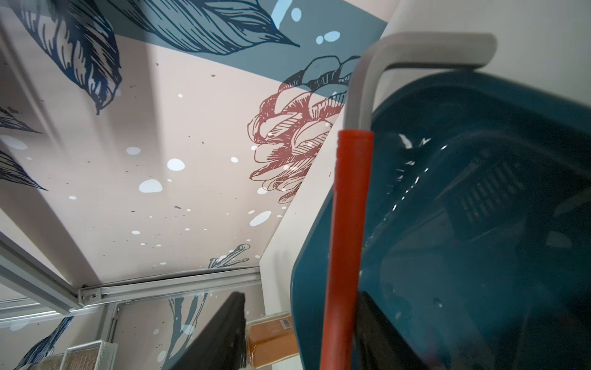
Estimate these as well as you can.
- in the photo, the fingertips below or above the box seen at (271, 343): above
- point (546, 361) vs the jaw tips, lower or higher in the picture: lower
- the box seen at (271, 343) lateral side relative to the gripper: left
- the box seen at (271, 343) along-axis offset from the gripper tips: 11 centimetres
